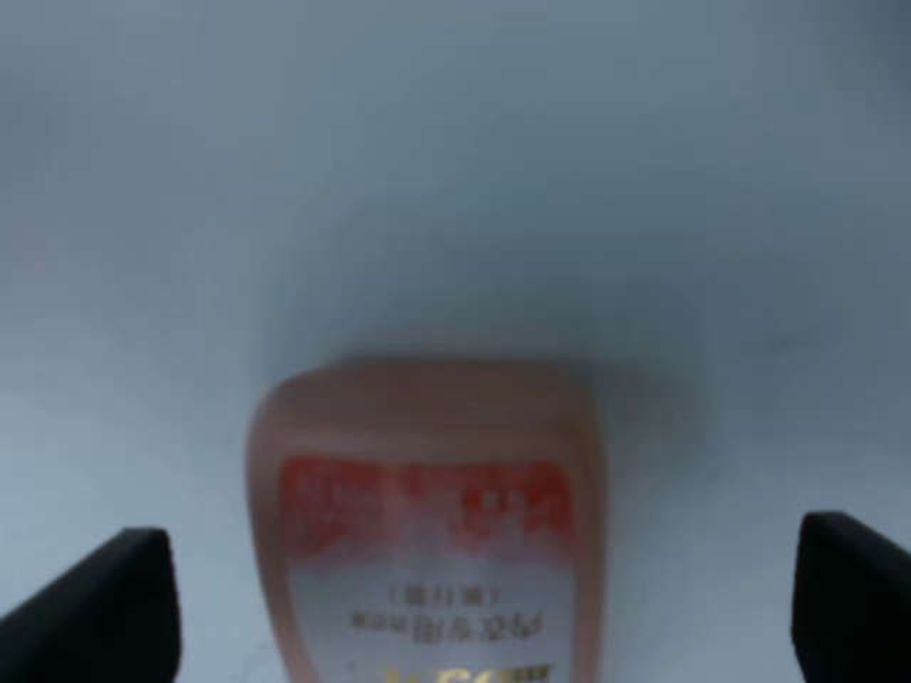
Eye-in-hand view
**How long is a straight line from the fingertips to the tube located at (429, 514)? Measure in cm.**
1.2

